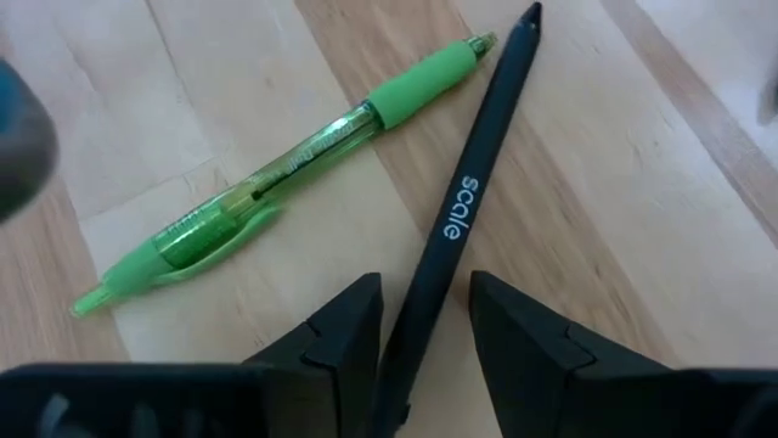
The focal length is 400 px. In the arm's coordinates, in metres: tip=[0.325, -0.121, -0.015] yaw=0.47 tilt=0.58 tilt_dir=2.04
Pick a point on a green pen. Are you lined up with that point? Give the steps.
Green pen: pixel (286, 164)
Going straight down, the gripper lands at: (428, 291)
Offset right in the picture ~ -0.039 m
Offset up in the picture ~ 0.033 m
Picture right, in the arm's axes = (cos(yaw), sin(yaw)) = (cos(0.47), sin(0.47)) = (0.892, 0.453)
Picture up, in the arm's axes = (-sin(yaw), cos(yaw)) = (-0.453, 0.892)
Move = offset right * picture right + offset up * picture up = -0.039 * (0.892, 0.453) + 0.033 * (-0.453, 0.892) = (-0.050, 0.012) m
Target = tip + move = (0.325, -0.121) + (-0.050, 0.012) = (0.275, -0.109) m
Distance to move = sqrt((-0.050)**2 + 0.012**2) = 0.051 m
Lined up (within 0.02 m)? 0.051 >= 0.02, so no
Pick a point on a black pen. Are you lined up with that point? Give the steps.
Black pen: pixel (461, 225)
Going straight down, the gripper lands at: (428, 291)
Offset right in the picture ~ 0.007 m
Offset up in the picture ~ 0.017 m
Picture right, in the arm's axes = (cos(yaw), sin(yaw)) = (cos(0.47), sin(0.47)) = (0.892, 0.453)
Picture up, in the arm's axes = (-sin(yaw), cos(yaw)) = (-0.453, 0.892)
Move = offset right * picture right + offset up * picture up = 0.007 * (0.892, 0.453) + 0.017 * (-0.453, 0.892) = (-0.001, 0.018) m
Target = tip + move = (0.325, -0.121) + (-0.001, 0.018) = (0.324, -0.103) m
Distance to move = sqrt((-0.001)**2 + 0.018**2) = 0.018 m
Lined up (within 0.02 m)? 0.018 < 0.02, so yes
